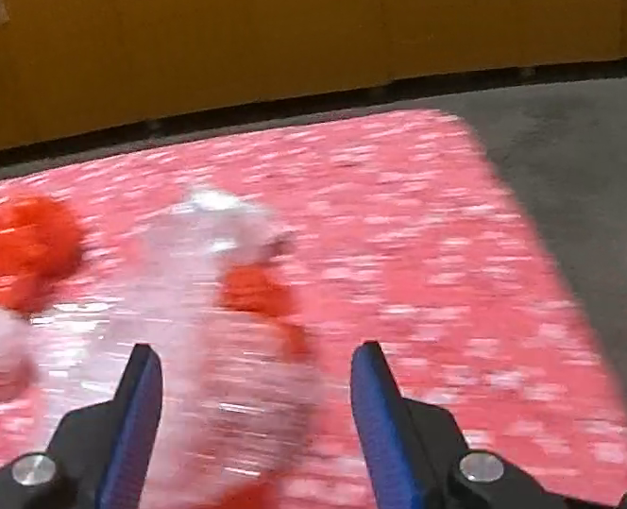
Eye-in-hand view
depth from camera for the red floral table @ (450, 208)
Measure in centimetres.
37.6

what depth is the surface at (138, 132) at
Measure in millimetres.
1746

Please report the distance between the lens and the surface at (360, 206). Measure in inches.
15.5

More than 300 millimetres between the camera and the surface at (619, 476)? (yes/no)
No

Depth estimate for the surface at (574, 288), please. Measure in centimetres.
98.8

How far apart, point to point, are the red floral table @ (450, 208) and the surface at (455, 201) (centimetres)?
0.9

